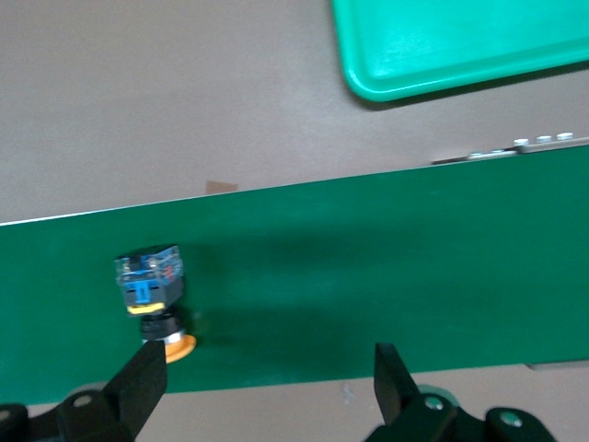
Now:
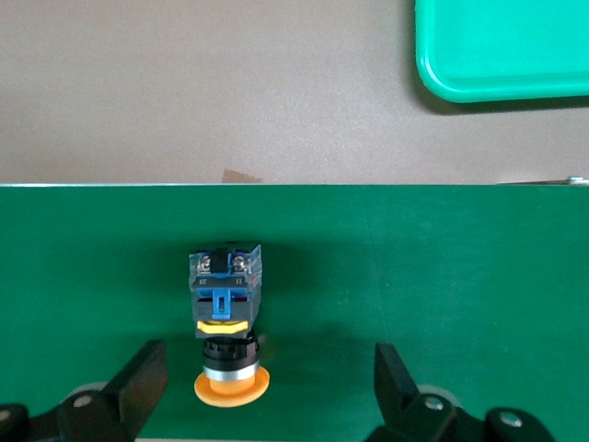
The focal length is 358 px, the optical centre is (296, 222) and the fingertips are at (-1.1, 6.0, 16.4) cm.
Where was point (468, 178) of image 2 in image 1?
[406, 160]
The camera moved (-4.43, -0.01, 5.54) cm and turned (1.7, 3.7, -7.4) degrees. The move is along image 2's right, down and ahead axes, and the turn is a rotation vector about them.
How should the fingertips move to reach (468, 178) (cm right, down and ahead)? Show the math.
In image 1: (406, 160)
Lens distortion: small
With the camera's turn undone = (406, 160) rotated by (-1.7, -3.7, 7.4) degrees = (387, 185)
Disparity in x = 387 - 468 = -81 px
Pixels from centre = 387 - 296 = 91 px
Depth = (focal length · move right - pixels from centre · move ahead) / disparity = (358 · (-4.43) - 91 · 5.54) / (-81) = (-1585.94 - 504.14) / (-81) = -2090.08 / (-81) = 25.8 cm
Right of the camera = (x - centre x) · depth / focal length = (468 - 296) · 25.8 / 358 = 12.4 cm
Down from the camera = (y - centre y) · depth / focal length = (178 - 222) · 25.8 / 358 = -3.2 cm
From the fingertips = (right, down, depth) - fingertips = (12.4, -3.2, 25.8) - (-1.1, 6.0, 16.4) = (13.5, -9.2, 9.4) cm
If I closed now, would that point be between the fingertips? no
